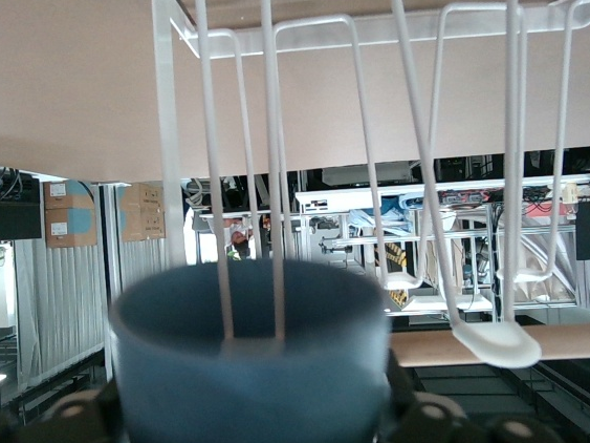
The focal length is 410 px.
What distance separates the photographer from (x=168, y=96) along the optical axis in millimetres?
181

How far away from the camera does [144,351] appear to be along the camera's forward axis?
8.9 centimetres

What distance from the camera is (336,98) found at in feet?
1.265

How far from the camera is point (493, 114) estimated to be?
19.15 inches

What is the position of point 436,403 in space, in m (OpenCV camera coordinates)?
(0.040, 0.051, 0.114)

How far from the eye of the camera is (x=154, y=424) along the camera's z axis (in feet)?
0.297

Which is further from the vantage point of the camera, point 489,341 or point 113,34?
point 113,34

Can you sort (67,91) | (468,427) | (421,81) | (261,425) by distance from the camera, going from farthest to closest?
(421,81) > (67,91) > (468,427) > (261,425)

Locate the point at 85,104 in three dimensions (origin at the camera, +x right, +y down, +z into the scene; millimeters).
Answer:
(-186, -104, 355)

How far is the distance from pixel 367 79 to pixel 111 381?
29.6cm

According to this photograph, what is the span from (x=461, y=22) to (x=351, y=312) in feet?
0.651

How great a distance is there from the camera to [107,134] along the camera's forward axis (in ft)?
1.523

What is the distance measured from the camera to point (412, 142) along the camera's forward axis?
626 millimetres

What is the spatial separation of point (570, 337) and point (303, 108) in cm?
31.6

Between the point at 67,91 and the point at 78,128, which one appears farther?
the point at 78,128

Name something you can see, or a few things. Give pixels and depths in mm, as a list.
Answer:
- cup (249, 384): 83 mm

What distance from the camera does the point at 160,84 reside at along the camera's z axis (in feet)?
0.581

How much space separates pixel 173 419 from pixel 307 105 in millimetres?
355
